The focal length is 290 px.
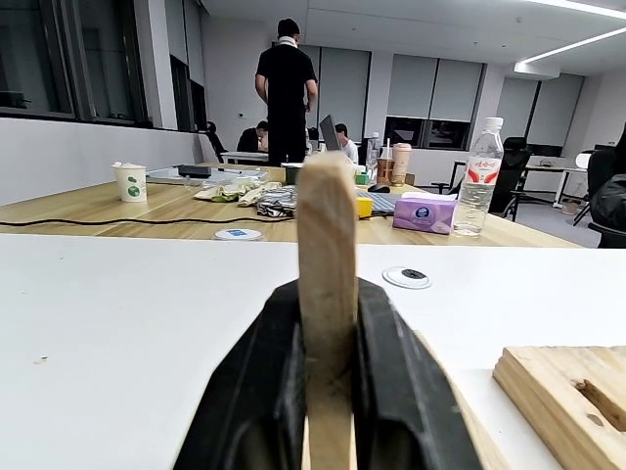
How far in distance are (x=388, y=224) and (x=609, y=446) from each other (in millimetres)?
531

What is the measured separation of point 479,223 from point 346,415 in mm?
595

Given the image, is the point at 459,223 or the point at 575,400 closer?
the point at 575,400

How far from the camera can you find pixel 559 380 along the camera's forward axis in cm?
15.4

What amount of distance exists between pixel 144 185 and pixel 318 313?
29.83 inches

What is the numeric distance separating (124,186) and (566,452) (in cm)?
79.1

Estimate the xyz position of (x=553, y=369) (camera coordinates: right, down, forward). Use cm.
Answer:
(12.5, 6.0, 16.1)

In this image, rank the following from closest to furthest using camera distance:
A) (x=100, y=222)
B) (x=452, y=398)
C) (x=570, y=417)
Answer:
(x=452, y=398), (x=570, y=417), (x=100, y=222)

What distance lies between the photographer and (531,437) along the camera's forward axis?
0.151 meters

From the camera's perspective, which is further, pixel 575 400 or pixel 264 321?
pixel 575 400

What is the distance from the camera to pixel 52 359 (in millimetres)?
183

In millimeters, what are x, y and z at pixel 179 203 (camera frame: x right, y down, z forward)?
(-311, -121, 641)

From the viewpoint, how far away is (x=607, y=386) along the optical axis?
149mm

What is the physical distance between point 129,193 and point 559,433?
77.0cm

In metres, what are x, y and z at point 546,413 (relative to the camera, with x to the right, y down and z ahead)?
(0.112, 0.077, 0.148)

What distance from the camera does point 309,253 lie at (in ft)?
0.204

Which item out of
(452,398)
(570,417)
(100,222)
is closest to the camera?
(452,398)

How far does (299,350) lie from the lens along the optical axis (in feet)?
0.212

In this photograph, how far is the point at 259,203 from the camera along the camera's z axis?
62.8 centimetres

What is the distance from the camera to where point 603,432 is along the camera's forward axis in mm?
126

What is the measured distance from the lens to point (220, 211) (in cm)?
59.5

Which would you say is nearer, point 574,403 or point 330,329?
point 330,329

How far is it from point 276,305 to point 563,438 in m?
0.157
